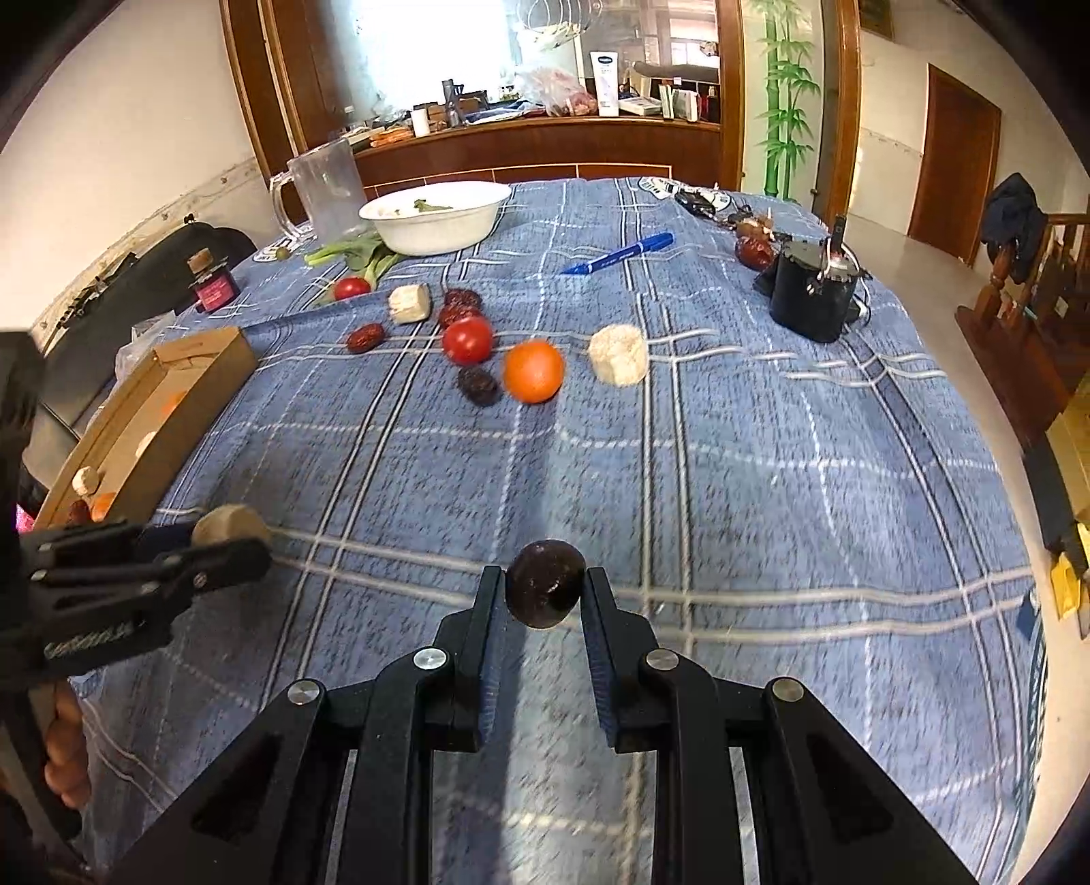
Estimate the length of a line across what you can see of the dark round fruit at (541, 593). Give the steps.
True span ≈ 2.7 cm
Opposite edges: (533, 629), (554, 539)
Apparent span = √((554 - 533)² + (629 - 539)²) = 92 px
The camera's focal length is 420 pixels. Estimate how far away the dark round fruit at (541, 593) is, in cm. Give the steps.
Distance from the camera = focal length × true span / apparent span = 420 × 2.7 / 92 = 12.3 cm
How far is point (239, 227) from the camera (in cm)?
111.3
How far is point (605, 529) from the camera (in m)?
0.165
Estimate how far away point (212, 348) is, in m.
0.285
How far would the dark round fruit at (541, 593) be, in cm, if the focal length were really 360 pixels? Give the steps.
Distance from the camera = focal length × true span / apparent span = 360 × 2.7 / 92 = 10.6 cm
